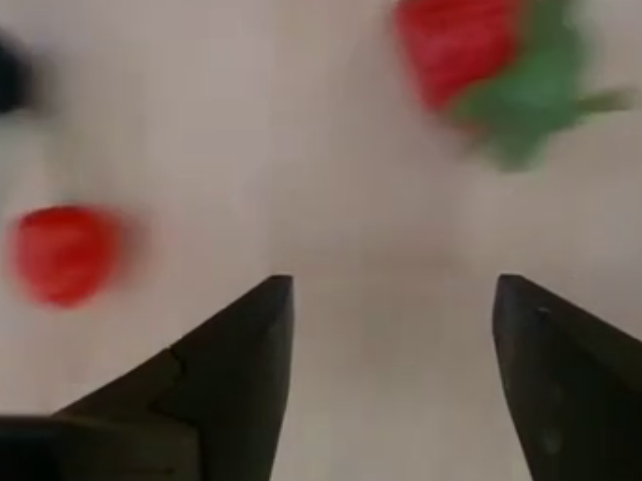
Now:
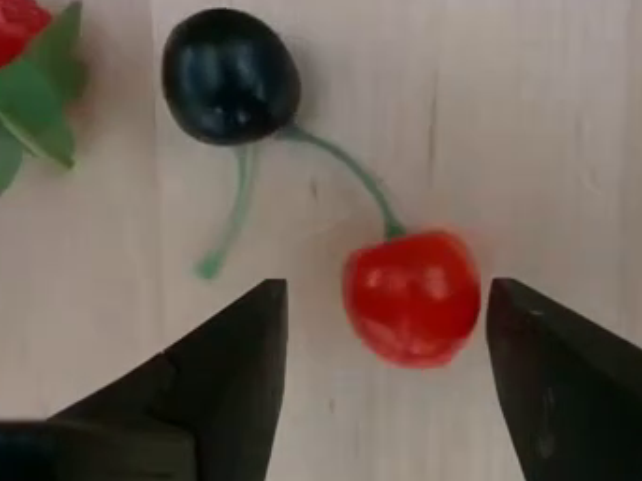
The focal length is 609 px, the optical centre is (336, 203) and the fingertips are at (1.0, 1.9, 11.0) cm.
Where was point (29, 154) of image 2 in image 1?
out of view
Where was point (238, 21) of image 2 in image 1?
out of view
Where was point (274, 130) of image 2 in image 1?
[9, 110]
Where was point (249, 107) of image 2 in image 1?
out of view
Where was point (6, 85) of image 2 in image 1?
out of view
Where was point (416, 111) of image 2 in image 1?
[123, 98]
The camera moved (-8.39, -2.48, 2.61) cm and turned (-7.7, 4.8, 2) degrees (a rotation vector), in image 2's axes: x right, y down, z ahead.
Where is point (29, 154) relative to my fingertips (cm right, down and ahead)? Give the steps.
Same point in image 1: out of view, so can't triangulate
Depth by eye ≈ 13.1 cm
Right of the camera = (x − centre x) × depth ÷ focal length = (29 − 336) × 13.1 ÷ 609 = -6.6 cm
Down from the camera = (y − centre y) × depth ÷ focal length = (154 − 203) × 13.1 ÷ 609 = -1.1 cm
Offset = (right, down, depth) − fingertips = (-6.6, -1.1, 13.1) − (1.0, 1.9, 11.0) = (-7.6, -3.0, 2.1) cm
Is that point where the fingertips would close? no
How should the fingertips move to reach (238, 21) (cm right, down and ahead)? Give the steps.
Same point in image 1: out of view, so can't triangulate
Depth by eye ≈ 10.2 cm
Right of the camera = (x − centre x) × depth ÷ focal length = (238 − 336) × 10.2 ÷ 609 = -1.6 cm
Down from the camera = (y − centre y) × depth ÷ focal length = (21 − 203) × 10.2 ÷ 609 = -3.0 cm
Offset = (right, down, depth) − fingertips = (-1.6, -3.0, 10.2) − (1.0, 1.9, 11.0) = (-2.6, -4.9, -0.8) cm
Is that point where the fingertips would close? no
